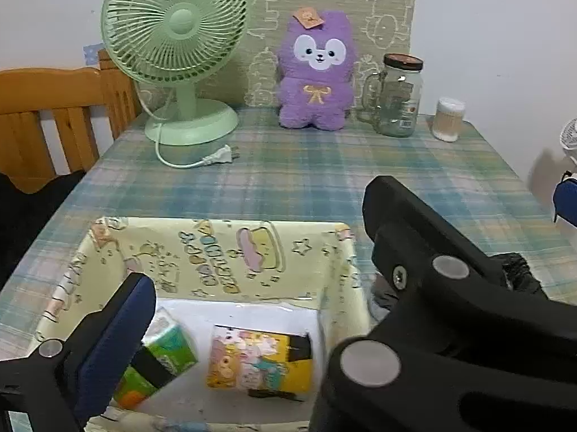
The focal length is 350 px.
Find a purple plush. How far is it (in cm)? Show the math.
Position in the image: (316, 75)
Edge pixels: (280, 69), (353, 71)
Size in the image = sqrt((353 - 280)**2 + (71 - 69)**2) = 73 px
Actual size ~ 12.8 cm
Distance from the camera = focal length * actual size / size in the image = 350 * 12.8 / 73 = 61.4 cm
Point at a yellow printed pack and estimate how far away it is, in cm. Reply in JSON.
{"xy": [257, 361], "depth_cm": 21.9}
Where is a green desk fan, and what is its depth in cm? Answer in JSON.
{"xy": [180, 35], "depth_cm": 42.4}
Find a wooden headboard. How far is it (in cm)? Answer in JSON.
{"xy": [16, 114], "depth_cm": 67.4}
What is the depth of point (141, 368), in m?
0.196
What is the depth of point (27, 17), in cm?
56.5
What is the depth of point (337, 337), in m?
0.214
